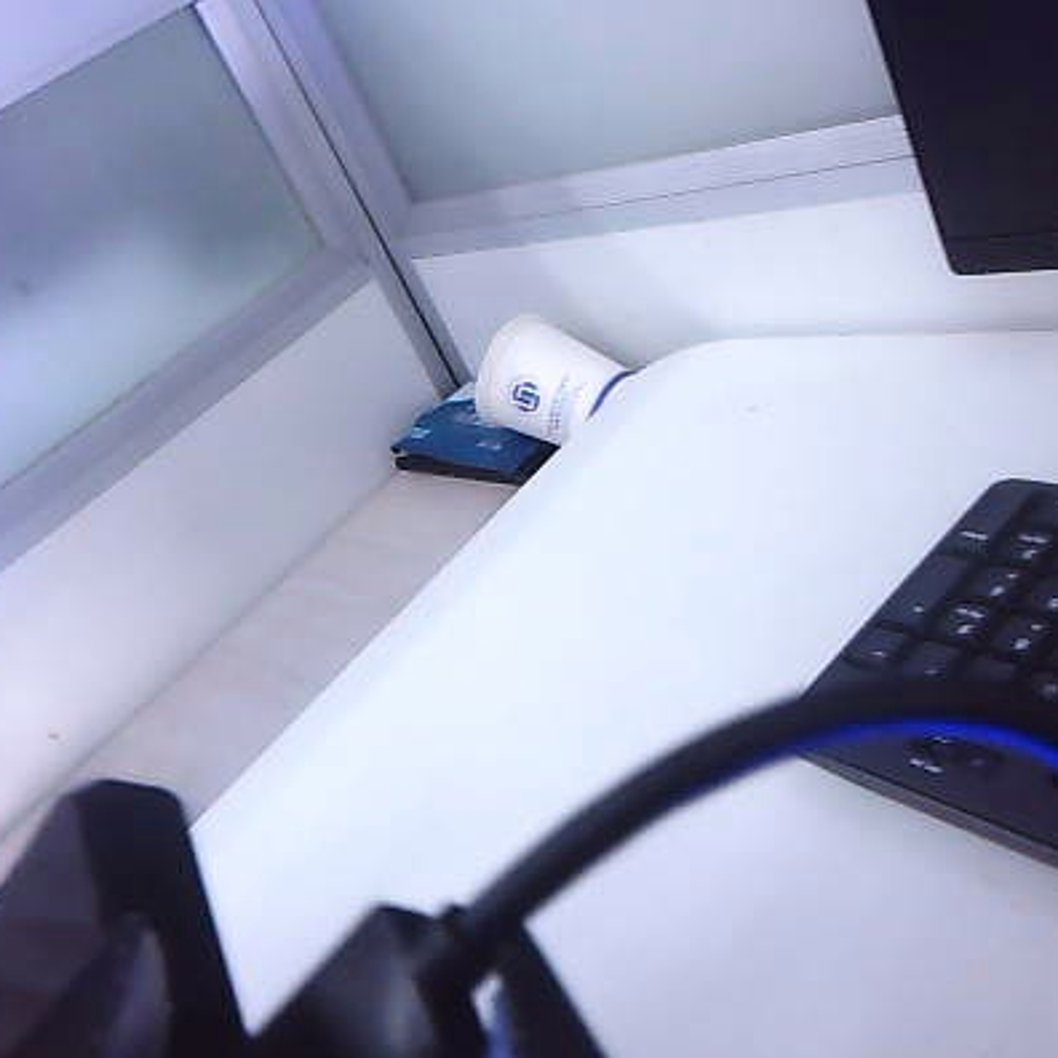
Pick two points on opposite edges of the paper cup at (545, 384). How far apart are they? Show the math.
True size ≈ 6.5 cm
Edge pixels: (519, 432), (571, 338)
Apparent size = sqrt((571 - 519)^2 + (432 - 338)^2) = 107 px
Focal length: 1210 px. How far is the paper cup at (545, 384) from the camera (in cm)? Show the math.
Depth = focal length * true size / apparent size = 1210 * 6.5 / 107 = 73.5 cm
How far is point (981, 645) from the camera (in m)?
0.380
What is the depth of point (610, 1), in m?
0.616
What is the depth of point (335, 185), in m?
0.818
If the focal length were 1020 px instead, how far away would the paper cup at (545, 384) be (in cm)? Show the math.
Depth = focal length * true size / apparent size = 1020 * 6.5 / 107 = 62.0 cm
